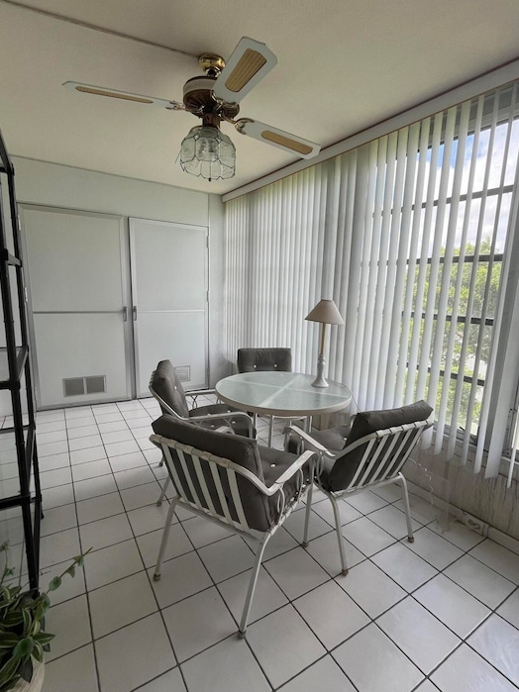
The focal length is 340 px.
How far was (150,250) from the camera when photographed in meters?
4.14

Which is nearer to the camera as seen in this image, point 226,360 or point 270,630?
point 270,630

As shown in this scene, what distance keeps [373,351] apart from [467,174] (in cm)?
125

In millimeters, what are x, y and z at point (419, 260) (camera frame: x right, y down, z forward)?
(1064, -562, 2219)

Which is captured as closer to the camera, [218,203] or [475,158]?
[475,158]

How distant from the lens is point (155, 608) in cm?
154

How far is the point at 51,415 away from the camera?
3751 mm

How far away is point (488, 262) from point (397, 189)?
2.72ft

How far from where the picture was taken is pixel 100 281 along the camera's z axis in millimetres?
3932

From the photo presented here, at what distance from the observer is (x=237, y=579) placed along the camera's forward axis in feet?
5.57

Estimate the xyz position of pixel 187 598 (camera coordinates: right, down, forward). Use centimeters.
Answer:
(-33, 118, 159)

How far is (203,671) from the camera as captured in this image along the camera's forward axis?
4.22 ft

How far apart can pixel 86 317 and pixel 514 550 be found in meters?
4.24

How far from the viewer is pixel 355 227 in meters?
2.65

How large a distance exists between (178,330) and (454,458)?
339 cm

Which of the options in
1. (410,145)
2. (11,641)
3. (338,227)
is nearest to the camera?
(11,641)

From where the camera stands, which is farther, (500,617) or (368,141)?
(368,141)

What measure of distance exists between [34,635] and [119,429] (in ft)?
8.32

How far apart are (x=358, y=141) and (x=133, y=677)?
323 cm

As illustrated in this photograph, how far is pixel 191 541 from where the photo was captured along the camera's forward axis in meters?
1.95

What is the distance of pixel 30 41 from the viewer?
171 centimetres

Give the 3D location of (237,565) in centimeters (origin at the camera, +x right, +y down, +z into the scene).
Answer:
(-11, 116, 178)

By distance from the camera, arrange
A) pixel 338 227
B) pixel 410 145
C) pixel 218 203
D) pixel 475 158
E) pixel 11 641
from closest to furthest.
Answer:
pixel 11 641 < pixel 475 158 < pixel 410 145 < pixel 338 227 < pixel 218 203
